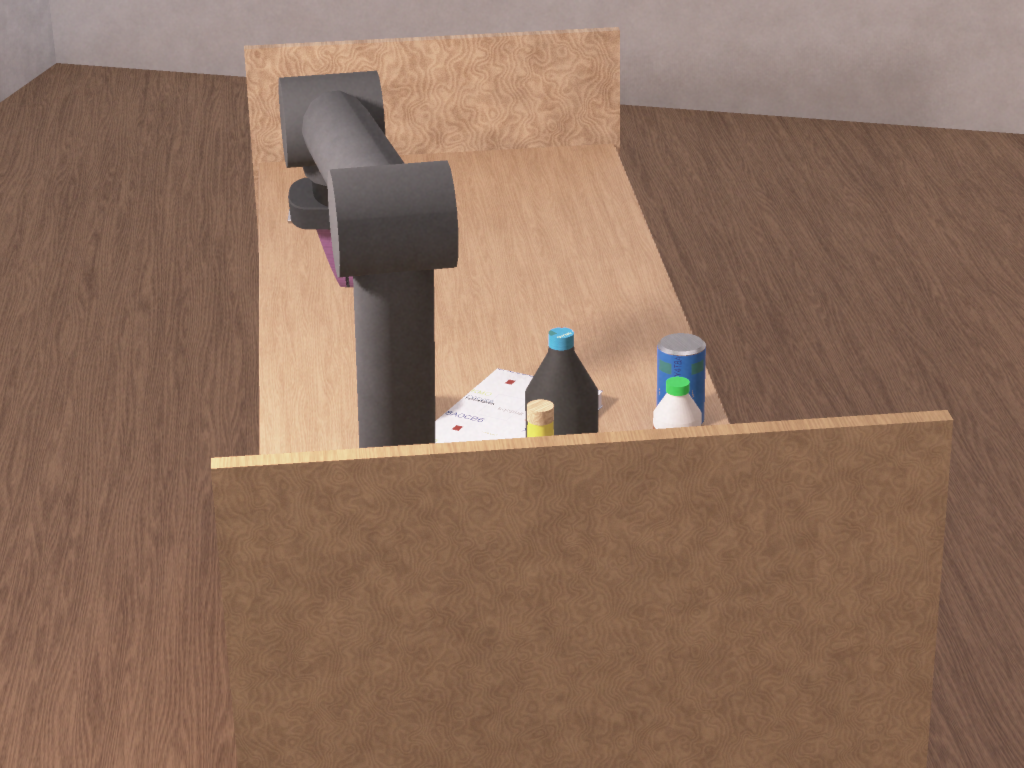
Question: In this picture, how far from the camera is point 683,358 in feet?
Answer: 9.9 feet.

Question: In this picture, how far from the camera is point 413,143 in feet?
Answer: 13.2 feet.

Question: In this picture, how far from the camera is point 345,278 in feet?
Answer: 9.3 feet.

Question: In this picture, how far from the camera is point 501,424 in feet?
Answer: 10.0 feet.

